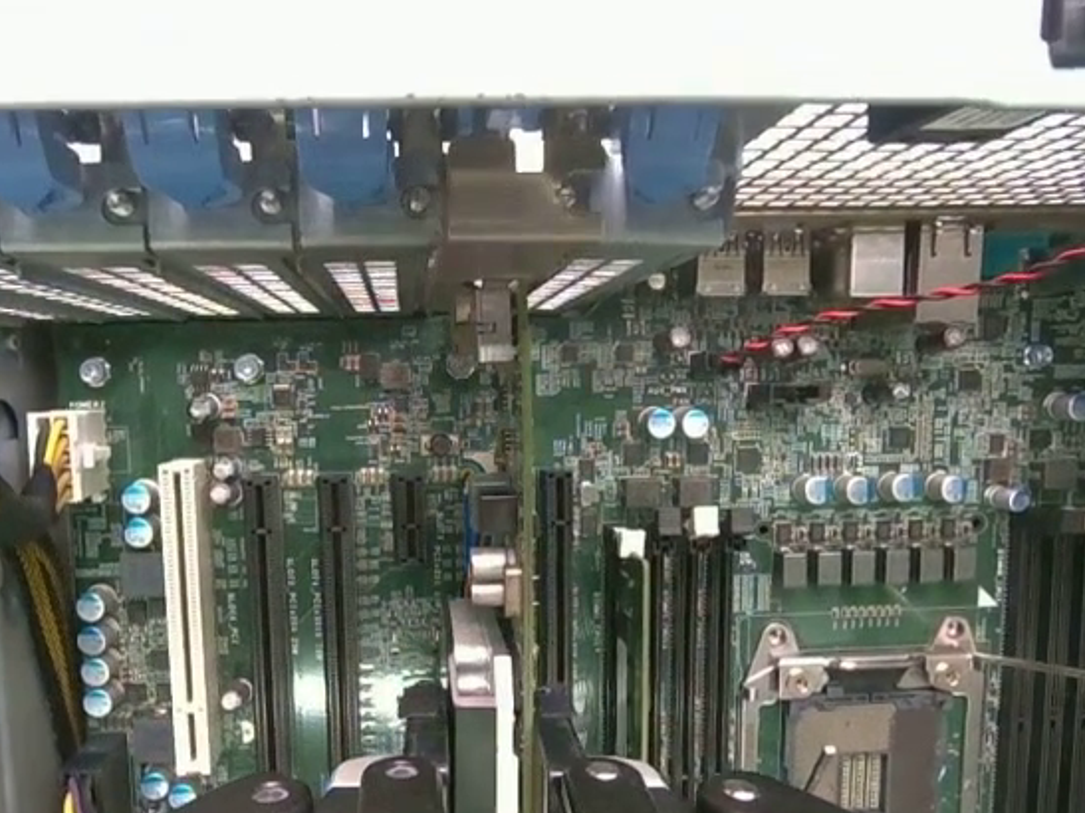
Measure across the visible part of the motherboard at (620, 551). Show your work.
Real size ≈ 27.7 cm
Endpoints: (72, 536), (1008, 562)
Size in pixels = √((1008 - 72)² + (562 - 536)²) = 936 px
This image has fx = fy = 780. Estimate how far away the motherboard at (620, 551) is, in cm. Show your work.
Depth = focal length · real size / size in pixels = 780 · 27.7 / 936 = 23.1 cm
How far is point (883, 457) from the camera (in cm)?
22.9
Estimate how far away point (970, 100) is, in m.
0.071
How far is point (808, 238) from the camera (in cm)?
20.5
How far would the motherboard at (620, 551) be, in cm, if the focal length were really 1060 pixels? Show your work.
Depth = focal length · real size / size in pixels = 1060 · 27.7 / 936 = 31.4 cm
